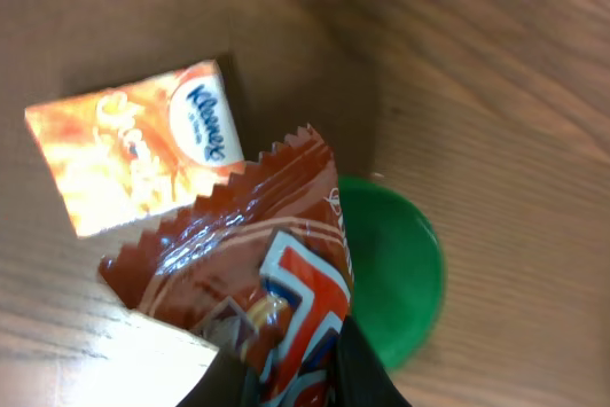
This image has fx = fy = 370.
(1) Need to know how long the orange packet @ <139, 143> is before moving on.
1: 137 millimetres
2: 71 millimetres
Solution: 2
